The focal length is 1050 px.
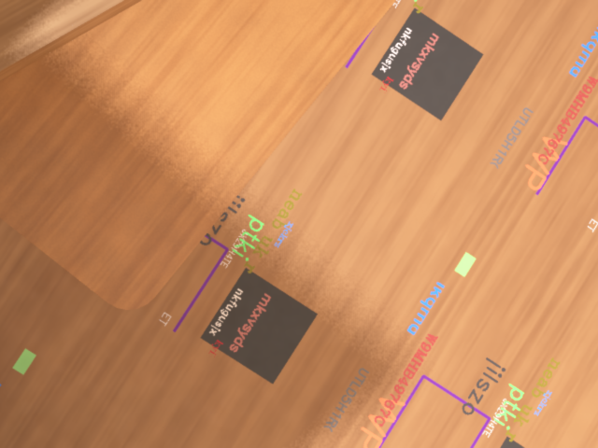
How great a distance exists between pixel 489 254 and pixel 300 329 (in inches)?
3.97

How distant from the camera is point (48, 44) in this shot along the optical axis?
48.5cm

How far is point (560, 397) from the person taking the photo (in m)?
0.52

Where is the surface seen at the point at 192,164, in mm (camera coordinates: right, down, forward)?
(-52, -29, 505)

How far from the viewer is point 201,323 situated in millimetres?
503

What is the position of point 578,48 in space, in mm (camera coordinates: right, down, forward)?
(141, -89, 526)

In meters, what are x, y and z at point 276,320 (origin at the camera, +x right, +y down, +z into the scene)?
(-0.011, 0.047, 0.506)

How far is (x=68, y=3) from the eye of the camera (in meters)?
0.49

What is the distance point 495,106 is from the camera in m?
0.52

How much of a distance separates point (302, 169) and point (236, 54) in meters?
0.06

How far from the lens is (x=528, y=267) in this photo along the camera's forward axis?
20.43 inches

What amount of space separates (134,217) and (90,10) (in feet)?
0.32

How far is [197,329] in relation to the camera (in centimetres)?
50.3

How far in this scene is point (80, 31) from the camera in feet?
1.63

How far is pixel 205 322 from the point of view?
1.651ft
